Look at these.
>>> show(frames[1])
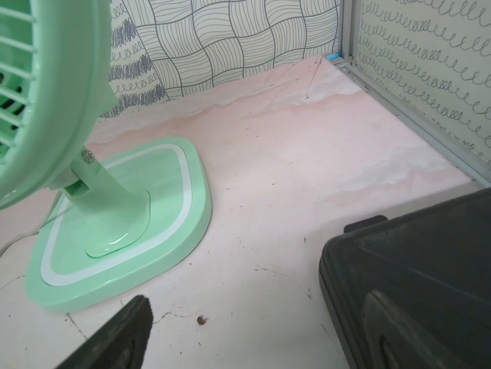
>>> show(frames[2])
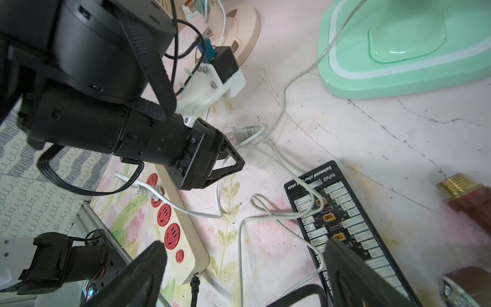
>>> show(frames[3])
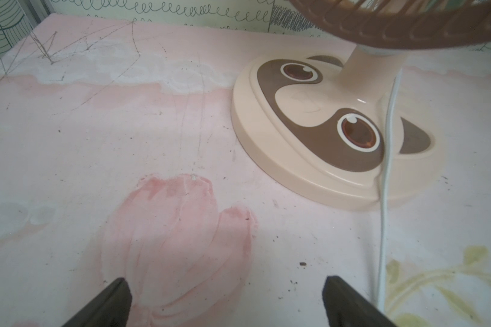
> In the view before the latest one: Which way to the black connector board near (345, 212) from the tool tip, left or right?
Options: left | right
right
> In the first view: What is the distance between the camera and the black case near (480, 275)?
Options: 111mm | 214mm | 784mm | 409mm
111mm
